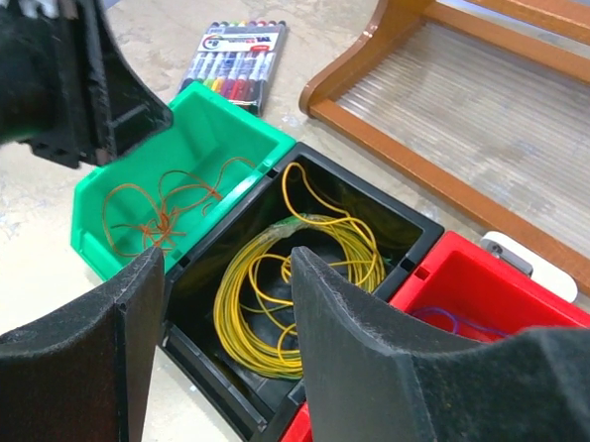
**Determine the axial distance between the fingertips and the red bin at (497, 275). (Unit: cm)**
4.2 centimetres

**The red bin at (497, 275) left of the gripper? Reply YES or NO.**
NO

